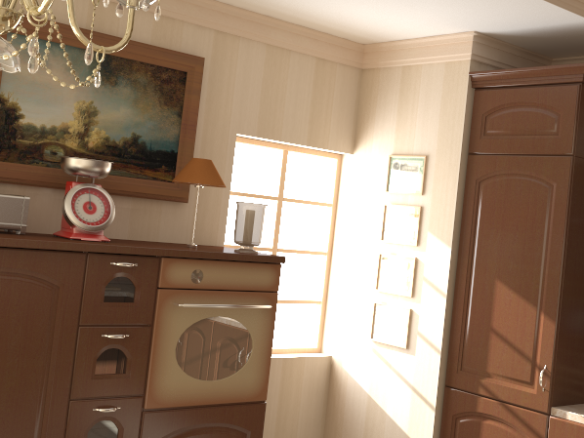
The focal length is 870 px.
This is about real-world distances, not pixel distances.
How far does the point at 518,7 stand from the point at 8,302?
2.30m

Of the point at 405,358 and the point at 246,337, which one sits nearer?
the point at 246,337

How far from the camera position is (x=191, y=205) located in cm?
413

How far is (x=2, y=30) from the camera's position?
1.41 m

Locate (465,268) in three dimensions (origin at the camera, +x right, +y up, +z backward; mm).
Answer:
(822, -237, -4067)

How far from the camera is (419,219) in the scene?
4269 millimetres

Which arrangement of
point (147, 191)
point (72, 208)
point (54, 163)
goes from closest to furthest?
point (72, 208), point (54, 163), point (147, 191)

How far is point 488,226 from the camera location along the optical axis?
398cm

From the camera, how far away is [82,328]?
333cm

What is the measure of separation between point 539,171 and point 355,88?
1297mm

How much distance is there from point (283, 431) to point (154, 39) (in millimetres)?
2088

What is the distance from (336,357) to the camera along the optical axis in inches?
185

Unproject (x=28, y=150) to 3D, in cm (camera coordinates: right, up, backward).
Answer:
(-107, 28, -363)

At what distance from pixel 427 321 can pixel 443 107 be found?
105cm

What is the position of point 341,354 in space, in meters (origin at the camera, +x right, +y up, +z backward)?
(0.27, -0.73, -4.66)

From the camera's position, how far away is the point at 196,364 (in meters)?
3.64

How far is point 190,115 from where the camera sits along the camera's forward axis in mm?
4043

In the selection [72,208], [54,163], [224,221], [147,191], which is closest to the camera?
[72,208]

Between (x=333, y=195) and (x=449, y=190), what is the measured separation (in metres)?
0.83

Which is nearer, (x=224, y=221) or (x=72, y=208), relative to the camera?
(x=72, y=208)

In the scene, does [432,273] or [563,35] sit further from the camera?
[432,273]

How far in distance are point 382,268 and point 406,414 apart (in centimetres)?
74

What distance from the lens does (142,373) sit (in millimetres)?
3491
